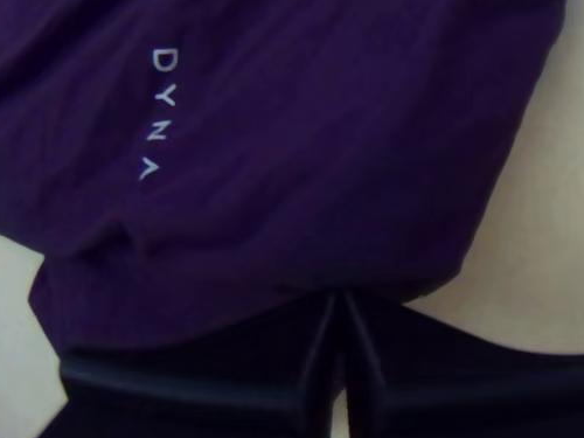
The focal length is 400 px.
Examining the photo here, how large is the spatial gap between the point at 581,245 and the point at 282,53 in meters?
0.13

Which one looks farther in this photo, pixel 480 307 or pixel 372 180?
pixel 480 307

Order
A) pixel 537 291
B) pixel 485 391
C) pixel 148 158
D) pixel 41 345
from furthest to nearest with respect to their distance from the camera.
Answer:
pixel 41 345, pixel 148 158, pixel 537 291, pixel 485 391

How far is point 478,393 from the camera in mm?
37

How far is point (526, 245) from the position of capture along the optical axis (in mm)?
127

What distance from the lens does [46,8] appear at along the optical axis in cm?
18.0

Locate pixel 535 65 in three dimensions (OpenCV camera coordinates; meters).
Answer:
(0.078, -0.049, 0.106)

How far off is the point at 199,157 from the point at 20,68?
0.480ft

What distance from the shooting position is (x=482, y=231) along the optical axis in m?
0.13

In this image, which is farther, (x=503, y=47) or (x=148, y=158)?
(x=148, y=158)

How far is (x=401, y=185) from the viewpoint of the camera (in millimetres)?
110

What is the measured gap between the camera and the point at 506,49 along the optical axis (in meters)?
0.10

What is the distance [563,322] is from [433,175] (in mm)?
81

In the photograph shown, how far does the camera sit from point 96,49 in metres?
0.17

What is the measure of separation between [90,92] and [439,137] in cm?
15.5

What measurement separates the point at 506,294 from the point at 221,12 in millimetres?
158

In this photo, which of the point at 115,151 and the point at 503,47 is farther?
the point at 115,151

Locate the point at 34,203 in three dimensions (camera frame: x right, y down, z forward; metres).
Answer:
(-0.135, -0.005, 0.177)

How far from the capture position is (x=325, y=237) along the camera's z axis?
11.4 centimetres

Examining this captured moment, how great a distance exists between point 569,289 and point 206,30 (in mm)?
176

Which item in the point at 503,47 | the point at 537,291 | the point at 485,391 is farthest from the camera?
the point at 537,291

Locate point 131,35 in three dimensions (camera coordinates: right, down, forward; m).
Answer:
(-0.076, -0.081, 0.159)

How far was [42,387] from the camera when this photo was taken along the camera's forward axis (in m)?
0.22
